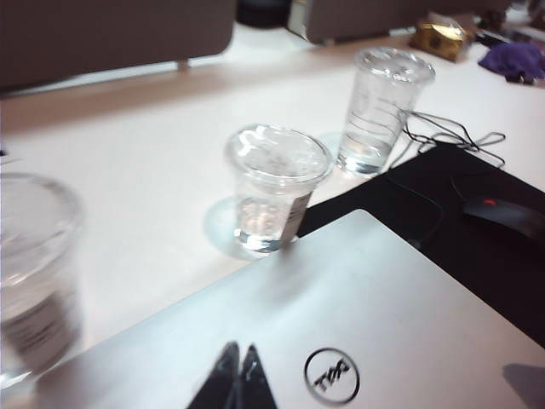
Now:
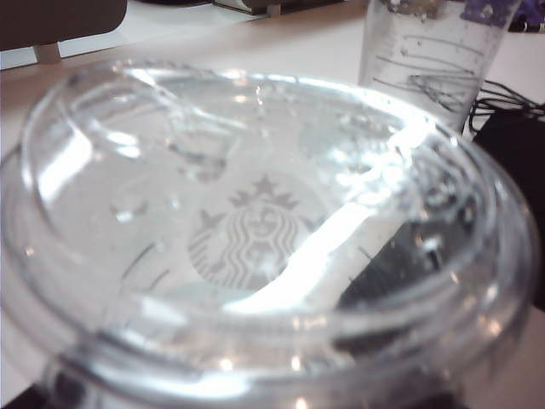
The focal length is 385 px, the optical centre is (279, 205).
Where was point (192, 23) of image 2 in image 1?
[269, 47]
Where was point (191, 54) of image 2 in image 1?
[265, 75]
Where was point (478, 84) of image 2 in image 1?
[399, 131]
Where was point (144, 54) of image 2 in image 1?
[236, 71]
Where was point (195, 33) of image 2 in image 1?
[270, 57]
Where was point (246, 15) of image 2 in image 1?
[308, 44]
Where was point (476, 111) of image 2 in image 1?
[429, 141]
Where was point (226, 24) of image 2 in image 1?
[293, 50]
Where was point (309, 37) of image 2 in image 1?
[348, 70]
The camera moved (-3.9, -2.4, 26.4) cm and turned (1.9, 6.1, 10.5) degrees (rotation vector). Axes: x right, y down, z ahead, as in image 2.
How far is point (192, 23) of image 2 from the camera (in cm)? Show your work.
Match in image 1: (269, 47)
Lens distortion: small
Corrected for the turn = (269, 47) rotated by (-1.9, -6.1, -10.5) degrees = (201, 68)
Parallax in y = 68 − 23 = 45 px
Pixels from centre = 68 − 205 = -137 px
Depth = (focal length × move down − pixels from centre × move ahead) / parallax = (385 × (-2.4) − (-137) × 26.4) / 45 = (-924 − (-3616.8)) / 45 = 2692.8 / 45 = 59.8 cm
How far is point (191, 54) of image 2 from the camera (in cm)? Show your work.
Match in image 1: (265, 75)
Lens distortion: small
Corrected for the turn = (265, 75) rotated by (-1.9, -6.1, -10.5) degrees = (202, 96)
Parallax in y = 96 − 54 = 42 px
Pixels from centre = 96 − 205 = -109 px
Depth = (focal length × move down − pixels from centre × move ahead) / parallax = (385 × (-2.4) − (-109) × 26.4) / 42 = (-924 − (-2877.6)) / 42 = 1953.6 / 42 = 46.5 cm
